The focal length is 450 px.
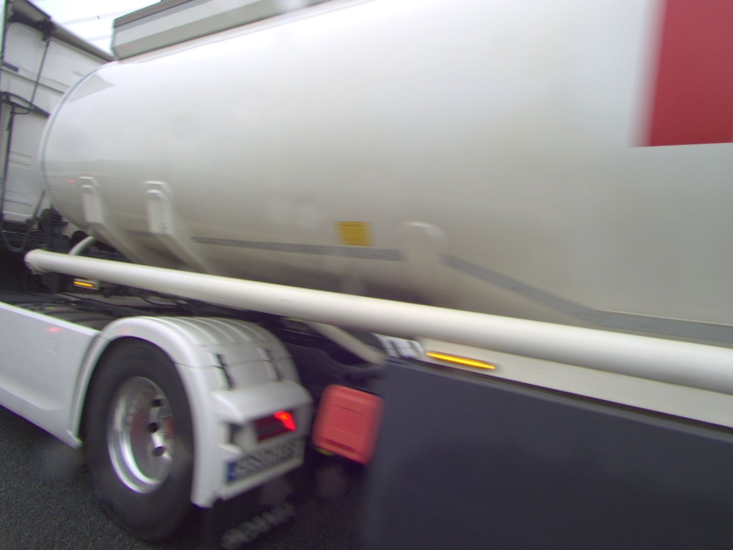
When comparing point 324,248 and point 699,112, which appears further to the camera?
point 324,248

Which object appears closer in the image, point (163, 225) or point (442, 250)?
point (442, 250)

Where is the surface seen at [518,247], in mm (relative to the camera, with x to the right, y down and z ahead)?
(514, -89, 1514)

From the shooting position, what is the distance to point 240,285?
275 cm

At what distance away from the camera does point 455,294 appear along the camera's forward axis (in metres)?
1.91

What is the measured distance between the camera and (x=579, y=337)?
1.35 m

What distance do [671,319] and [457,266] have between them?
2.56 feet

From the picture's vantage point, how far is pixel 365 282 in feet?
7.29

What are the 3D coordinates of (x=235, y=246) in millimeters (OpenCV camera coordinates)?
(-735, -152, 2560)

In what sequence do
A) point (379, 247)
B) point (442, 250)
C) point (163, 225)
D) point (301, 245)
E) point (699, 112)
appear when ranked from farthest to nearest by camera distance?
point (163, 225) > point (301, 245) > point (379, 247) > point (442, 250) > point (699, 112)

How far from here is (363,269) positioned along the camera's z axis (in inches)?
84.0

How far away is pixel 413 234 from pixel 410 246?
0.10 m

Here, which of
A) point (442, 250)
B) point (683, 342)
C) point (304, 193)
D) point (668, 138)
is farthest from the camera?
point (304, 193)

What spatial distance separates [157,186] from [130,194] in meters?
0.31

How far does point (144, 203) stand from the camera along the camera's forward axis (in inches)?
112

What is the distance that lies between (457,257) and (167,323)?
287 centimetres

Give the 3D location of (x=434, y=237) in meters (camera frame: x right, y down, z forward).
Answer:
(0.28, -0.15, 1.84)

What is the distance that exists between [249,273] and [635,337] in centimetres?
203

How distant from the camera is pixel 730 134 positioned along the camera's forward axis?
1165mm

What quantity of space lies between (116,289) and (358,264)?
5.73 feet

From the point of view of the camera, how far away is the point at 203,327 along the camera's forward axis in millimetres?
4055

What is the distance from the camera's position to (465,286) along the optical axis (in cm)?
184

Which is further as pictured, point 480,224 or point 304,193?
point 304,193
